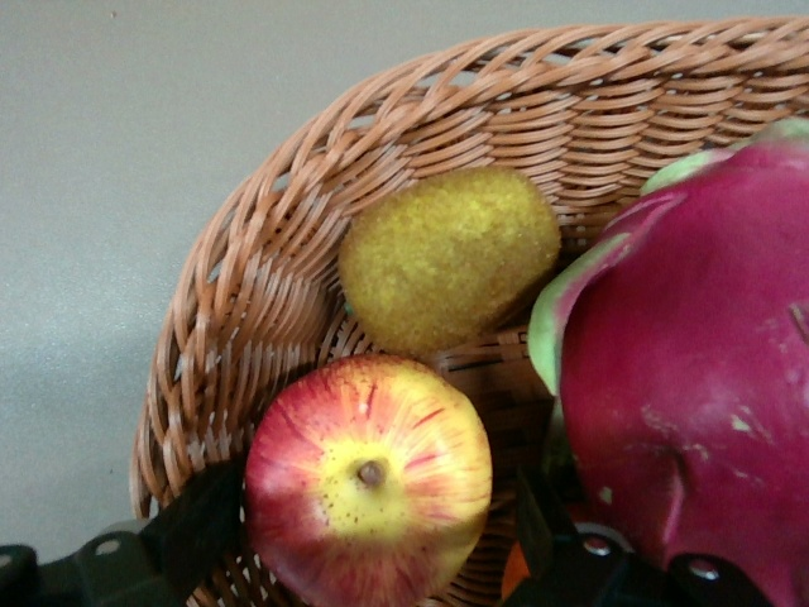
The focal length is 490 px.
Of the dragon fruit near (x=670, y=335) and the apple near (x=369, y=471), the one nearer the lens is the dragon fruit.
Side to side, the width of the yellow-green fruit near (x=456, y=252) is about 0.064 meters.
The yellow-green fruit near (x=456, y=252) sits 0.132 meters from the camera.
